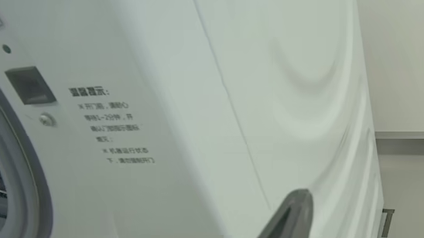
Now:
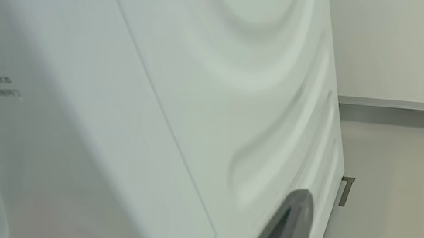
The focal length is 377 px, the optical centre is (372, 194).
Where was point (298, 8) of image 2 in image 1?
[340, 59]
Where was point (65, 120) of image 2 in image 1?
[189, 179]
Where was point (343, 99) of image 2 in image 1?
[380, 135]
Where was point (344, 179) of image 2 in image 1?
[385, 211]
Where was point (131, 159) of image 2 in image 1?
[234, 207]
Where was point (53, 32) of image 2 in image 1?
[183, 110]
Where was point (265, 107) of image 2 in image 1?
[321, 151]
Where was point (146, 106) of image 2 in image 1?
[242, 161]
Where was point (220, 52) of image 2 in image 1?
[288, 108]
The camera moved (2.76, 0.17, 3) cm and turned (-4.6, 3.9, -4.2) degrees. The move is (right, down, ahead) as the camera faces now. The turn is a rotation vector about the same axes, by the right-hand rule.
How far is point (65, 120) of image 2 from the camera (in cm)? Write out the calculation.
Same point in image 1: (189, 179)
Lens distortion: too large to triangulate
Depth ≈ 17.0 cm
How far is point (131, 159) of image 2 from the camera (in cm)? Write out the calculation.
Same point in image 1: (234, 207)
Lens distortion: small
Without the rotation = (234, 207) rotated by (4.6, -3.9, 4.2) degrees = (204, 165)
Shift in x = 204 - 131 = 73 px
Pixels from centre = 204 - 372 = -168 px
Depth = (focal length × move right - pixels from centre × move ahead) / shift = (377 × 2.76 - (-168) × 3) / 73 = (1040.52 - (-504)) / 73 = 1544.52 / 73 = 21.2 cm
